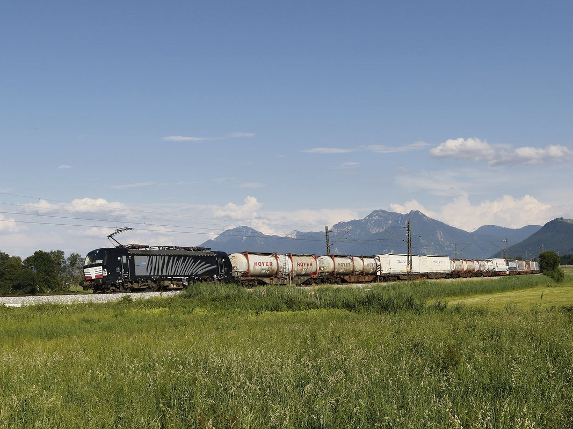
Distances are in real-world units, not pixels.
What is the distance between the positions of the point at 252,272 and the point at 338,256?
14155 mm

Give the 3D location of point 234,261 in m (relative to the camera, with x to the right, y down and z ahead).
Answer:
(-5.70, 5.17, 49.04)

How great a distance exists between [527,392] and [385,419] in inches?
129

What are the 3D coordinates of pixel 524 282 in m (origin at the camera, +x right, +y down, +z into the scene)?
(29.56, 8.55, 56.54)

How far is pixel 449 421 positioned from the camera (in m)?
6.30

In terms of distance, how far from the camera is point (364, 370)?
28.6ft

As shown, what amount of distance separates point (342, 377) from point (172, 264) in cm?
3848

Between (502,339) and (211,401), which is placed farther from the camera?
(502,339)

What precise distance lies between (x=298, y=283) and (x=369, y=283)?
10.9 m

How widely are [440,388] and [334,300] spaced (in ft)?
67.6

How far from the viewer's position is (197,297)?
3410 cm

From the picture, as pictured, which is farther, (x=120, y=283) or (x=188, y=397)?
(x=120, y=283)

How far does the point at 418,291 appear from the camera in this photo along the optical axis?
36.1 m

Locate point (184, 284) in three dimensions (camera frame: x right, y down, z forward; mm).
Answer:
(-10358, 7147, 45429)

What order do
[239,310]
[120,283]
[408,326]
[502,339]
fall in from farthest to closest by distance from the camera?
[120,283] → [239,310] → [408,326] → [502,339]

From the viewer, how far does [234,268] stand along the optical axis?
48.6 metres

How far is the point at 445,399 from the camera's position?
23.6 feet

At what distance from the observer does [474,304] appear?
27.9 metres

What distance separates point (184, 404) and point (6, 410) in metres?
2.61

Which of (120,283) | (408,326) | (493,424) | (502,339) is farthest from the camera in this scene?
(120,283)

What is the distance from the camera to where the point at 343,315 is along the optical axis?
21264 millimetres

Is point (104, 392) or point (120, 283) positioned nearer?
point (104, 392)

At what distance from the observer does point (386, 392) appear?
7.52 metres
